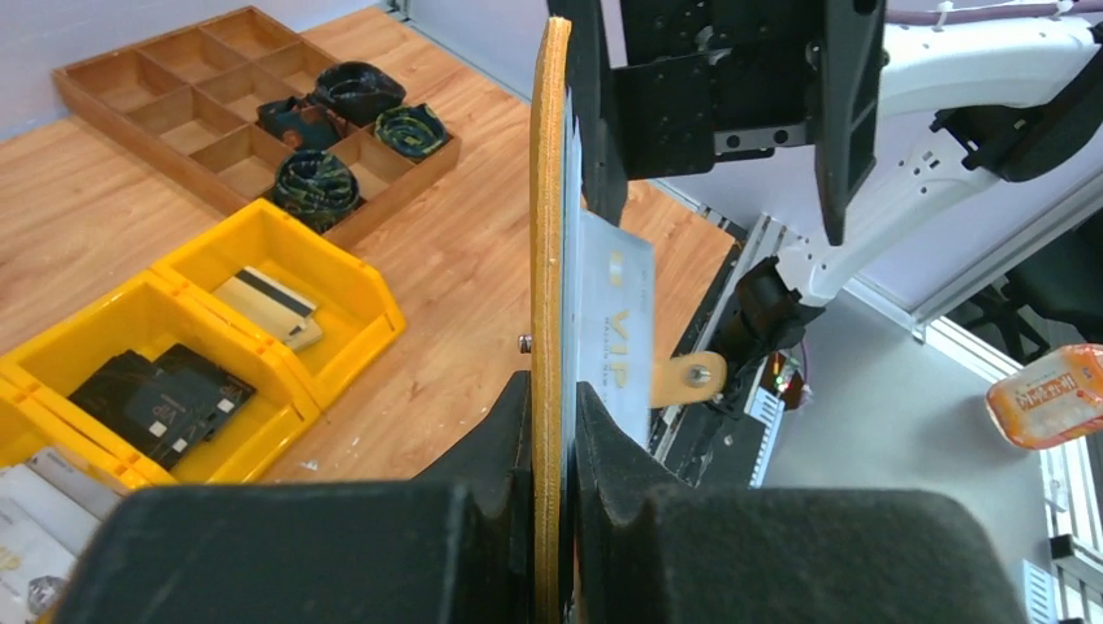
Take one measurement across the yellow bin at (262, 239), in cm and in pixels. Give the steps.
Actual size ≈ 18.7 cm
Edges: (213, 227), (372, 359)
Size in pixels = √((372 - 213)² + (359 - 227)²) = 207 px
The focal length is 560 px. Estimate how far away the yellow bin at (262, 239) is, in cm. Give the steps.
Distance from the camera = focal length × actual size / size in pixels = 560 × 18.7 / 207 = 50.6 cm
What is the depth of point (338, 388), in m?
0.500
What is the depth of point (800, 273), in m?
0.586
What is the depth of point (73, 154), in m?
0.590
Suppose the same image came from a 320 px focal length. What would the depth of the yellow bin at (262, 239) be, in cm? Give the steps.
Distance from the camera = focal length × actual size / size in pixels = 320 × 18.7 / 207 = 28.9 cm
